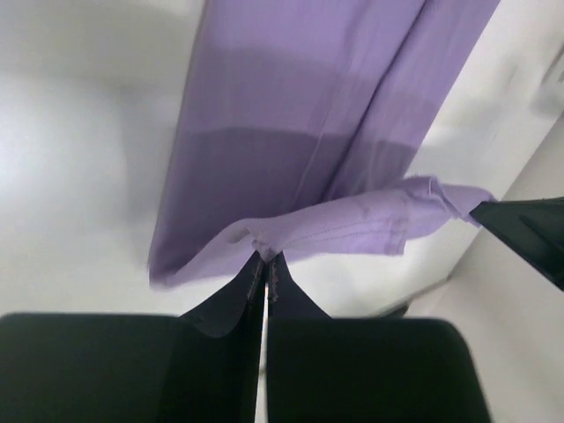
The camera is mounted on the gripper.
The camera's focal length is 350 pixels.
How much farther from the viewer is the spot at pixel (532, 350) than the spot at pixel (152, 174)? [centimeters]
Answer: Taking the spot at pixel (152, 174) as the reference, the spot at pixel (532, 350) is farther away by 49.8cm.
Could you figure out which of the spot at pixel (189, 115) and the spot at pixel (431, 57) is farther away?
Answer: Of the two, the spot at pixel (189, 115) and the spot at pixel (431, 57), the farther is the spot at pixel (431, 57).
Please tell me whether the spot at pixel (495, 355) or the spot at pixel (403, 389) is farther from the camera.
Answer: Measured from the camera, the farther of the spot at pixel (495, 355) and the spot at pixel (403, 389) is the spot at pixel (495, 355).
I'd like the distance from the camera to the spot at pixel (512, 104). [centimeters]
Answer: The spot at pixel (512, 104) is at a depth of 44.4cm.
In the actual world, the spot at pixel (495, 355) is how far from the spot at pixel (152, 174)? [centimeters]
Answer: A string stretched from the spot at pixel (495, 355) to the spot at pixel (152, 174) would measure 84.0cm.
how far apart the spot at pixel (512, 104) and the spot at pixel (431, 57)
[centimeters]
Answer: Measured point to point, the spot at pixel (512, 104) and the spot at pixel (431, 57) are 23.8cm apart.
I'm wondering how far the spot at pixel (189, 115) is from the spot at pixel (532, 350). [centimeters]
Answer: The spot at pixel (532, 350) and the spot at pixel (189, 115) are 82.0cm apart.
